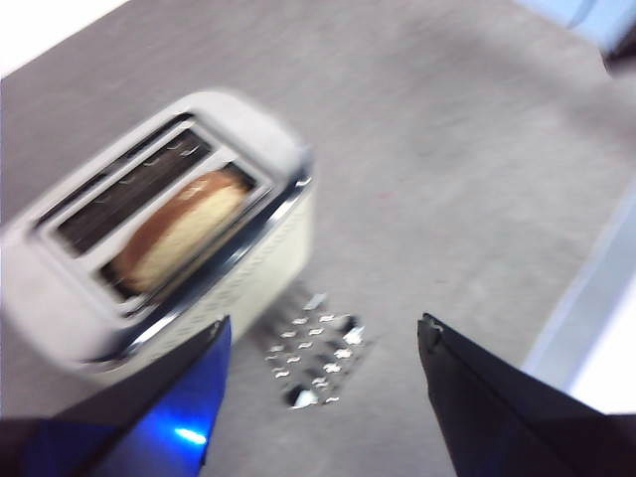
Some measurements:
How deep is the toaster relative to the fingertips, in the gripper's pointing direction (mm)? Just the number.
161
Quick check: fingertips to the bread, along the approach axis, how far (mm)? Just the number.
202
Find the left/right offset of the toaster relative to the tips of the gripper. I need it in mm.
left 156
